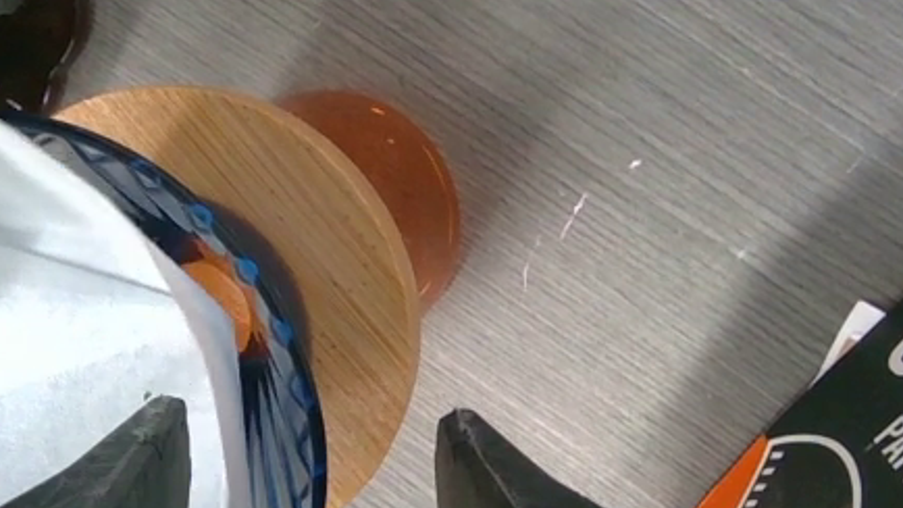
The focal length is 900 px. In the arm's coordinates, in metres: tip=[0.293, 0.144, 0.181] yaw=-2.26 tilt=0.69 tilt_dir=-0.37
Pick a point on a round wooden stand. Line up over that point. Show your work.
Round wooden stand: at (231, 144)
Going straight down, the gripper lands at: (309, 421)
Gap right in the picture ~ -0.023 m
Gap up in the picture ~ 0.043 m
Picture right, in the arm's axes = (cos(yaw), sin(yaw)) = (cos(-2.26), sin(-2.26)) = (-0.636, -0.772)
Picture up, in the arm's axes = (-sin(yaw), cos(yaw)) = (0.772, -0.636)
Move = gap right * picture right + gap up * picture up = -0.023 * (-0.636, -0.772) + 0.043 * (0.772, -0.636) = (0.048, -0.010) m
Target = tip + move = (0.293, 0.144) + (0.048, -0.010) = (0.341, 0.134) m
Distance to move = sqrt(0.048**2 + (-0.010)**2) = 0.049 m
Lined up before moving (within 0.02 m)? 0.049 >= 0.02, so no
